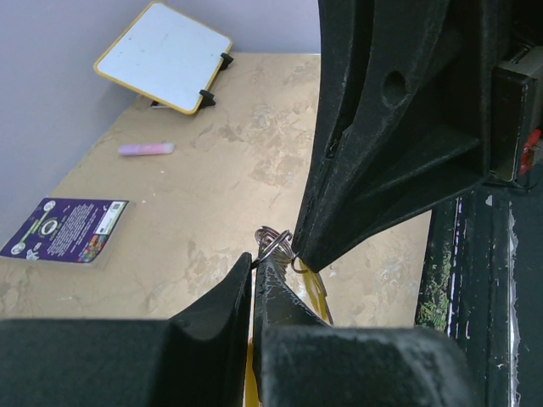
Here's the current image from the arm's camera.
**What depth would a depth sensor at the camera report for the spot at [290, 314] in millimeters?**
84 mm

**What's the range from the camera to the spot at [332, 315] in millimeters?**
413 mm

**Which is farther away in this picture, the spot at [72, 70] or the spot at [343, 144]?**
the spot at [72, 70]

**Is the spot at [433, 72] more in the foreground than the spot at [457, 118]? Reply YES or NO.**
YES

